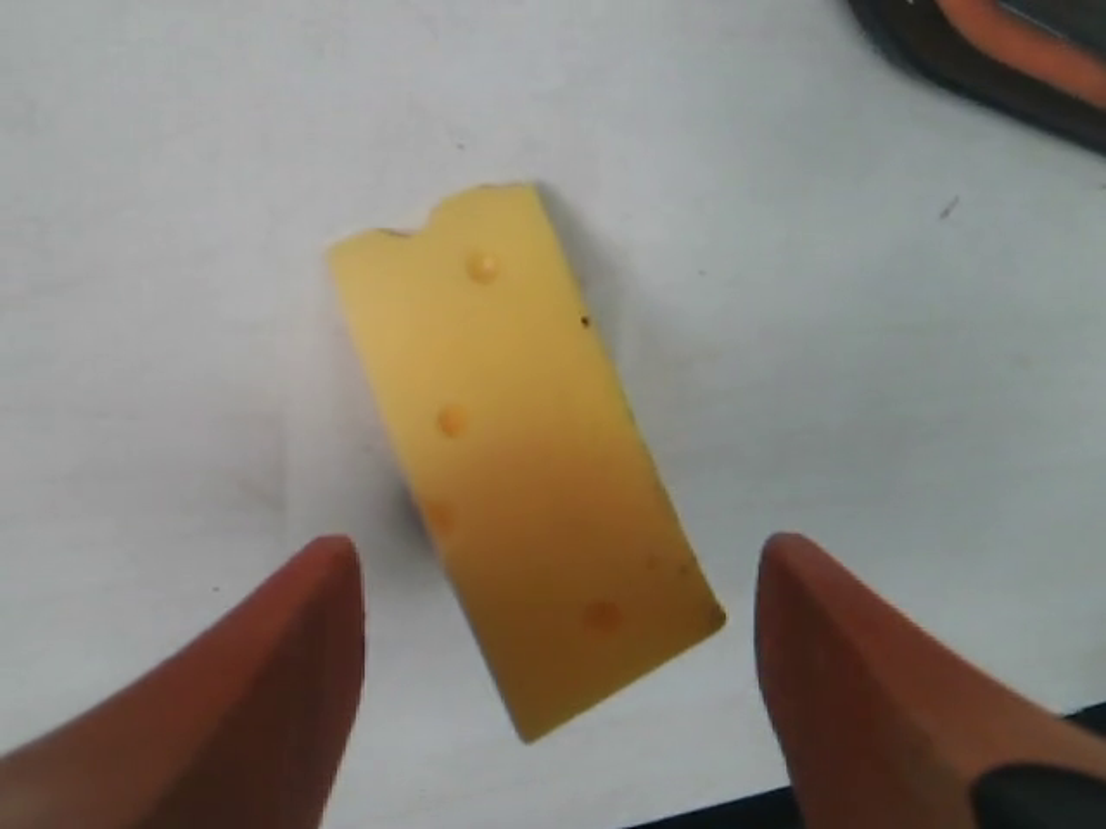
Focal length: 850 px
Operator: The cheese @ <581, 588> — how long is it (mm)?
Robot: I'd guess 65 millimeters.
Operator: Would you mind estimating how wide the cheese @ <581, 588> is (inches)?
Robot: About 1.2 inches.
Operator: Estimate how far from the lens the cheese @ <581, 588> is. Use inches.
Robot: Approximately 4.3 inches.
